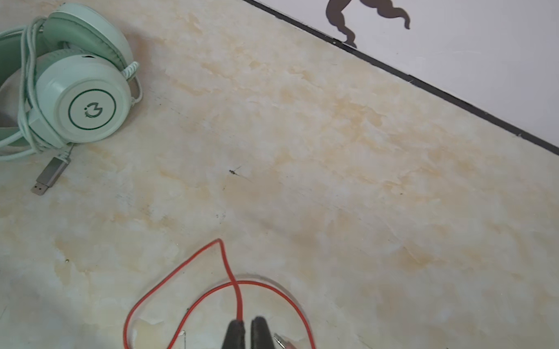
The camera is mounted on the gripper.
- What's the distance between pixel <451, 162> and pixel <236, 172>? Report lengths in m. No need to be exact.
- About 0.32 m
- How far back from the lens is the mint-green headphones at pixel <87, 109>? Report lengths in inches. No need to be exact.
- About 11 in
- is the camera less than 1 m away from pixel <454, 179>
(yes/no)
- Yes
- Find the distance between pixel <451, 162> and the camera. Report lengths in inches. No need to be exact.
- About 17 in
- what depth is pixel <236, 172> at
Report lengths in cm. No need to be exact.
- About 36 cm
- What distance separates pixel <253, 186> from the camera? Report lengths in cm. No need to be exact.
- About 35 cm
